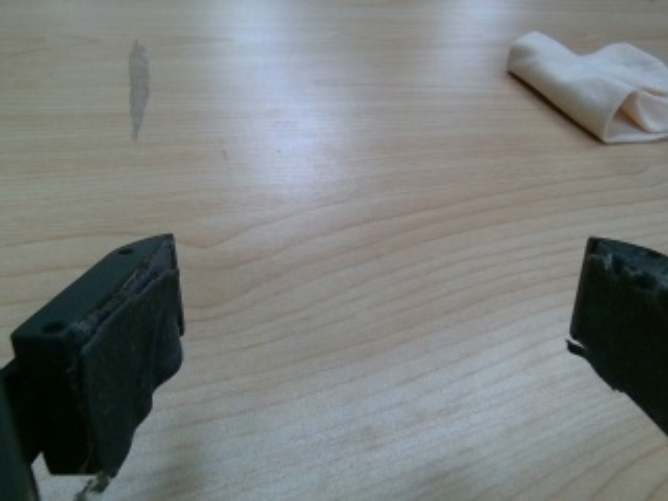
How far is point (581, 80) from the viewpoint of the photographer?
0.794 ft

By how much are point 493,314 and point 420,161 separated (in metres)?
0.082

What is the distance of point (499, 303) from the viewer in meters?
0.154

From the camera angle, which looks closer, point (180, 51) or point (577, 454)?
point (577, 454)

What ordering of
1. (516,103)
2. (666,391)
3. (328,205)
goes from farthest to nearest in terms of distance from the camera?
(516,103) → (328,205) → (666,391)

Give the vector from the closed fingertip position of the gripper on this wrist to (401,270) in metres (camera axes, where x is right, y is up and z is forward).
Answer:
(0.014, 0.001, 0.045)

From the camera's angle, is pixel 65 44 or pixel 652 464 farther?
pixel 65 44

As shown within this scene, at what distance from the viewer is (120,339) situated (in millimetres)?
70

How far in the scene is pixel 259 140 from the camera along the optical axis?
0.198 meters

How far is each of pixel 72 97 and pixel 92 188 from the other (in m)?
0.065

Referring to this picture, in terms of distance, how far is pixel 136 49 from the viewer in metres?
0.237

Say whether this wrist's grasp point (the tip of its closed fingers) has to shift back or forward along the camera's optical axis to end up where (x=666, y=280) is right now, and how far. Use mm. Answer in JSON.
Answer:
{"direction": "back", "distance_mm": 41}

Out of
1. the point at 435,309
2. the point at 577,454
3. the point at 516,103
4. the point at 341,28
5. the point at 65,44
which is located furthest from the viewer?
the point at 341,28

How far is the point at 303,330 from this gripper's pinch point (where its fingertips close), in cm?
3.4

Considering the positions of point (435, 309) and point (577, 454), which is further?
point (435, 309)

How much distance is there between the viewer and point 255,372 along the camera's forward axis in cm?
12.5

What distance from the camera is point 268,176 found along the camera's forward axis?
0.182 metres

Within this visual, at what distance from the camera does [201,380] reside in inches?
4.78

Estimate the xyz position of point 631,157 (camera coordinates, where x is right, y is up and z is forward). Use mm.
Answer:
(154, 48, 233)

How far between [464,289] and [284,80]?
5.83 inches

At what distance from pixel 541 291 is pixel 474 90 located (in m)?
0.145

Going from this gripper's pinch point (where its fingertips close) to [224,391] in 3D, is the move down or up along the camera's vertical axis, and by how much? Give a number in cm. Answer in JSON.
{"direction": "down", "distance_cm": 3.0}

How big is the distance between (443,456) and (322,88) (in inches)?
7.31

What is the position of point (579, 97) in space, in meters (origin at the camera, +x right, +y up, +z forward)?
(0.130, 0.081, 0.239)

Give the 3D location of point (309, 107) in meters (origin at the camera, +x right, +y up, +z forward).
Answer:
(-0.012, 0.070, 0.223)

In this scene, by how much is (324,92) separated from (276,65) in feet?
0.114

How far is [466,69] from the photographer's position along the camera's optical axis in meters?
0.276
